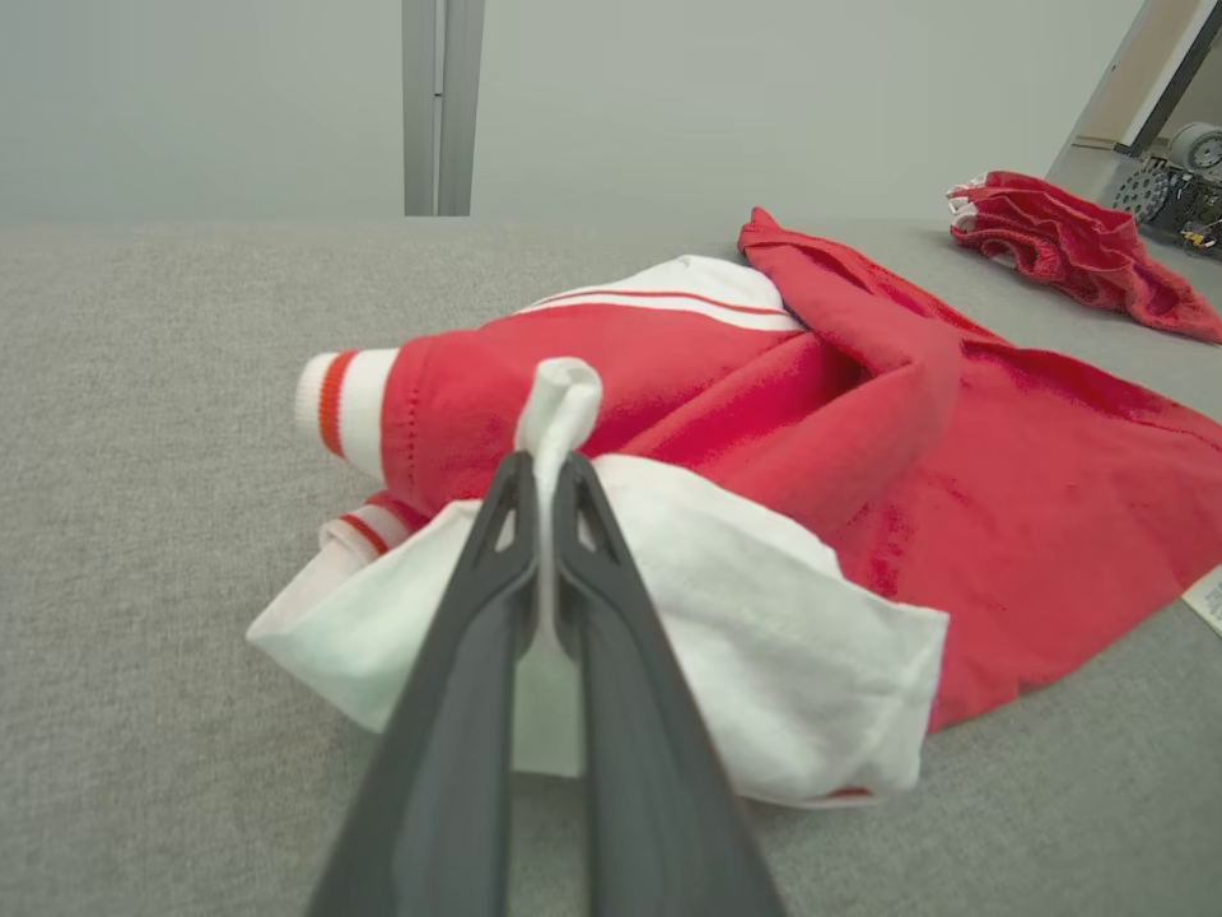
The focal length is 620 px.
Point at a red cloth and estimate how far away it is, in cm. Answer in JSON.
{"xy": [1072, 240], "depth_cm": 41.8}
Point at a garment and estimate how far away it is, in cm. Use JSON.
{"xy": [806, 657], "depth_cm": 11.4}
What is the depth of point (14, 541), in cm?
17.9
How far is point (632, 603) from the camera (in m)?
0.075
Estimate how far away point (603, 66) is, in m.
0.667
